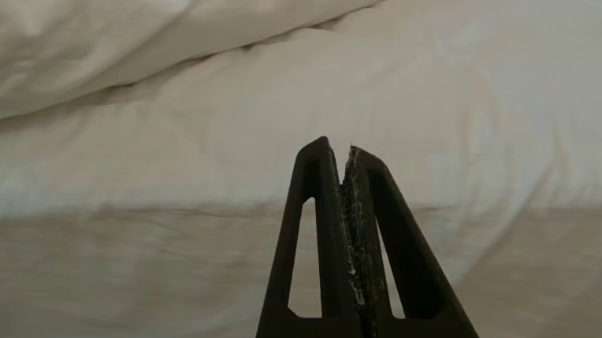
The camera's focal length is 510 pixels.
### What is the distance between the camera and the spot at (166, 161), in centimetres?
~36.7 cm

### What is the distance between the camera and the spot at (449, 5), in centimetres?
~49.4 cm

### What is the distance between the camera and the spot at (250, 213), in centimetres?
~36.1 cm

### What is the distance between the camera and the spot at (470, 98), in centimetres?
~39.4 cm

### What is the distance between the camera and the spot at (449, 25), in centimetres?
~46.7 cm

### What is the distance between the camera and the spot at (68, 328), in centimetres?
~42.5 cm

